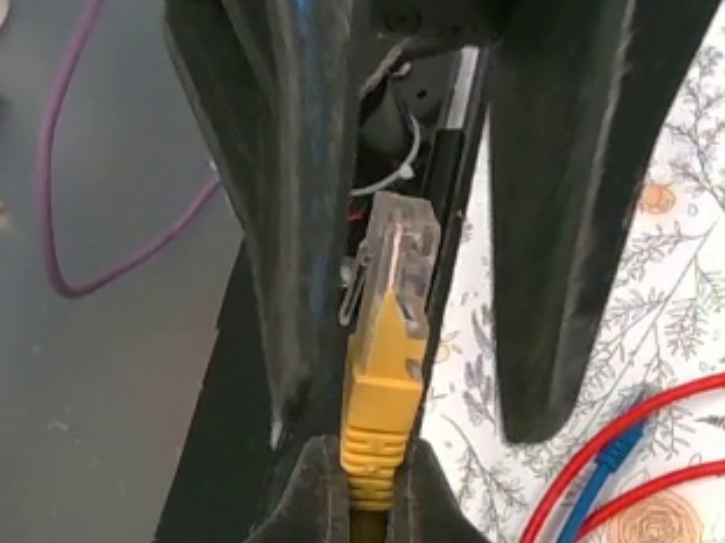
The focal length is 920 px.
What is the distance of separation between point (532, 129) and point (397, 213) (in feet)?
0.079

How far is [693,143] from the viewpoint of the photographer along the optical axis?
47.2 centimetres

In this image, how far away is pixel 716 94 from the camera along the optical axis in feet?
1.585

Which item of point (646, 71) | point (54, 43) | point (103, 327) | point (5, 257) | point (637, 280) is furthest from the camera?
point (54, 43)

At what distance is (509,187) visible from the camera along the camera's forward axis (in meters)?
0.128

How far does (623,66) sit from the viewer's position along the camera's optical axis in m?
0.109

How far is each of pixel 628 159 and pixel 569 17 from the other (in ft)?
0.068

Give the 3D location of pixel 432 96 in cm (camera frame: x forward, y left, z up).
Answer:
(55.6, -4.2, 10.4)

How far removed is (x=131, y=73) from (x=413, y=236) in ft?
2.043

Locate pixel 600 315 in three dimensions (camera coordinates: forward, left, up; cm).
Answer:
(11.5, -3.0, -0.6)

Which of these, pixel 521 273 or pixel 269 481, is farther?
pixel 269 481

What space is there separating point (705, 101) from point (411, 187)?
6.40 inches

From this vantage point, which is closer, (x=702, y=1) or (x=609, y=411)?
(x=702, y=1)

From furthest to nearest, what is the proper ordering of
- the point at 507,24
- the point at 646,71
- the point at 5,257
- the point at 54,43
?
the point at 54,43
the point at 5,257
the point at 507,24
the point at 646,71

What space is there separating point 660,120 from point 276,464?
1.235 ft

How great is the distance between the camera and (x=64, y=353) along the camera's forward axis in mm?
563

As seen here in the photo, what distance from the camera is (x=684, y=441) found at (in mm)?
389

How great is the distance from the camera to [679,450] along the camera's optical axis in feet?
1.273

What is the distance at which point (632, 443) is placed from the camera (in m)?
0.386

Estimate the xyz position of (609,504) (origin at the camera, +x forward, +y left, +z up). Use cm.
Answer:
(37.9, -10.5, -9.9)

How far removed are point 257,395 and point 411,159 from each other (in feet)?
0.513

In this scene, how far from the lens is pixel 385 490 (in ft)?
0.406

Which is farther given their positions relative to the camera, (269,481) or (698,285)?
(269,481)
